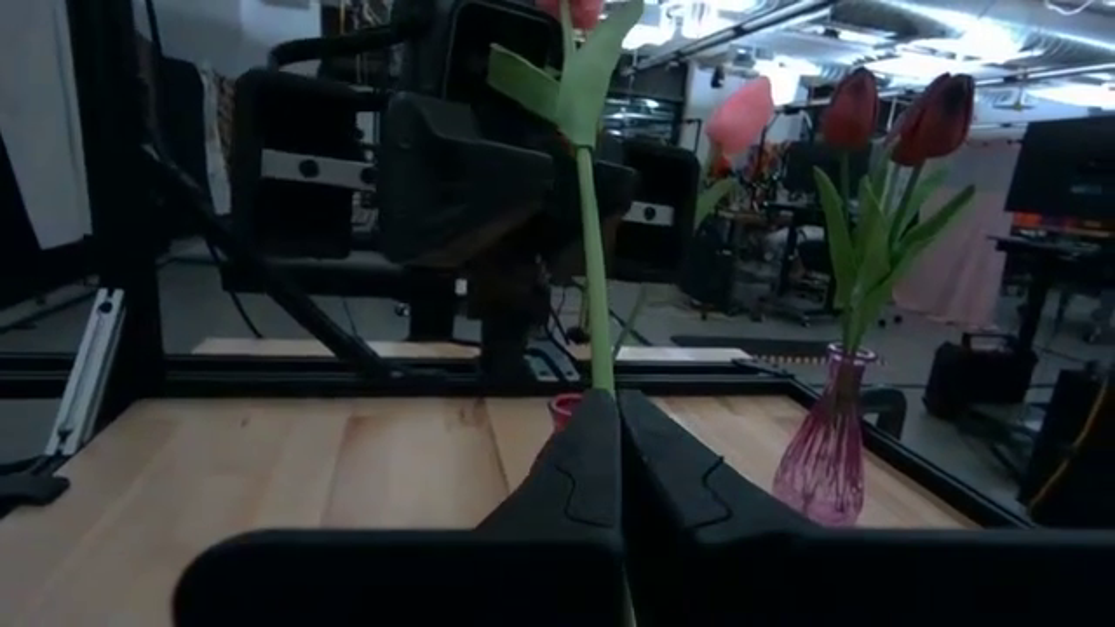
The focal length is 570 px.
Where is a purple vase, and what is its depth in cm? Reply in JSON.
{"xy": [819, 476], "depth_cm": 42.8}
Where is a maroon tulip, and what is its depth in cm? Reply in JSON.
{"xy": [849, 115], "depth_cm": 36.5}
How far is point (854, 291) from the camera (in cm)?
39.0
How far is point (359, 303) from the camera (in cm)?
94.9
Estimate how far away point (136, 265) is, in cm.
50.5
